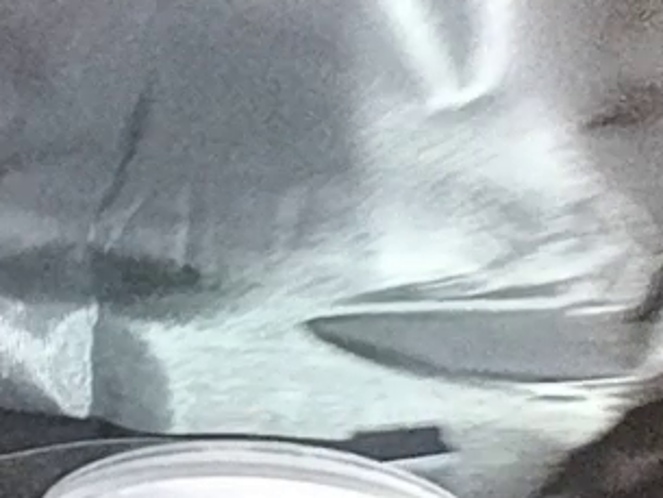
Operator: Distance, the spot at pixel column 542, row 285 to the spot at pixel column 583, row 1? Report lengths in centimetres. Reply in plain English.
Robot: Straight-line distance, the spot at pixel column 542, row 285 to the spot at pixel column 583, row 1: 6.8 cm.
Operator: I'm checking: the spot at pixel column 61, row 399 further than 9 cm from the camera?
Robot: Yes
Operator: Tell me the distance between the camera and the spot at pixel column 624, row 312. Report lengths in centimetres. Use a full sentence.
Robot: The distance from the camera to the spot at pixel column 624, row 312 is 17.6 cm.
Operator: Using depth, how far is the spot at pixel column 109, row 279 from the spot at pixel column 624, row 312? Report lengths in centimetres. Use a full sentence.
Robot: In the real scene, the spot at pixel column 109, row 279 and the spot at pixel column 624, row 312 are separated by 12.8 cm, point to point.
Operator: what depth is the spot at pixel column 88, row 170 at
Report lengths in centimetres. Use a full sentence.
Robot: Seen from the camera, the spot at pixel column 88, row 170 lies at a depth of 16.8 cm.
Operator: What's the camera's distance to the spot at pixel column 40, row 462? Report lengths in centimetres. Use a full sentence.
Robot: The distance from the camera to the spot at pixel column 40, row 462 is 19.2 cm.
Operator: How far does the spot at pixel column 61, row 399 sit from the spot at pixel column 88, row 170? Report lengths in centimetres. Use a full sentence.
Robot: The distance from the spot at pixel column 88, row 170 to the spot at pixel column 61, row 399 is 6.5 cm.
